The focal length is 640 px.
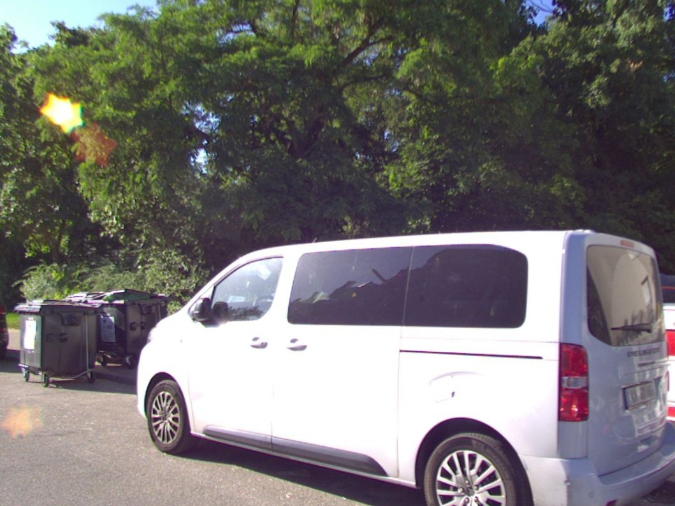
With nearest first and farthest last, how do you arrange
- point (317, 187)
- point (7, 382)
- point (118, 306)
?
point (7, 382), point (118, 306), point (317, 187)

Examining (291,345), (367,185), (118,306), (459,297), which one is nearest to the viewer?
(459,297)

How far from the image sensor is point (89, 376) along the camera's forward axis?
413 inches

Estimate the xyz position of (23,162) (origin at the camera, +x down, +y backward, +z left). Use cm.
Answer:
(-256, -1892, 920)

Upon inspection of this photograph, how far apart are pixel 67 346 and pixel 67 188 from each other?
1020 centimetres

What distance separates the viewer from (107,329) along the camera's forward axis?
11.5m

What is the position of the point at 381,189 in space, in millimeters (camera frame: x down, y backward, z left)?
(-1356, -14140, -975)

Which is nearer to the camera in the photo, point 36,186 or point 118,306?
point 118,306

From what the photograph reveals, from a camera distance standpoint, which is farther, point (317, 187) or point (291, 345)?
point (317, 187)

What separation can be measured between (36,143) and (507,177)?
1330 cm

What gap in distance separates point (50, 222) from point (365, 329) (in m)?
17.5

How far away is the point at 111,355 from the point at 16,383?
1740 millimetres

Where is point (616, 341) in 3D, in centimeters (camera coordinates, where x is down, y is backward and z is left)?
(48, -349, -155)

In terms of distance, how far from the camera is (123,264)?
17886mm

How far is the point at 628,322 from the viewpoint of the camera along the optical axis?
3616mm

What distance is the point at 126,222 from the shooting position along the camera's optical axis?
51.6 feet

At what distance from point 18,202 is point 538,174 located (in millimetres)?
17544

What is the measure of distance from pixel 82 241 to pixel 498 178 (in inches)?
503

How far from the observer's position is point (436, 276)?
13.5 ft

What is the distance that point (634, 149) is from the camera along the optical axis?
22.8 meters

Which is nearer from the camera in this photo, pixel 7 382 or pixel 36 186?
pixel 7 382

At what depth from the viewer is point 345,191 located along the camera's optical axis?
42.9ft

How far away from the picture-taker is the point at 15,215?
64.6ft
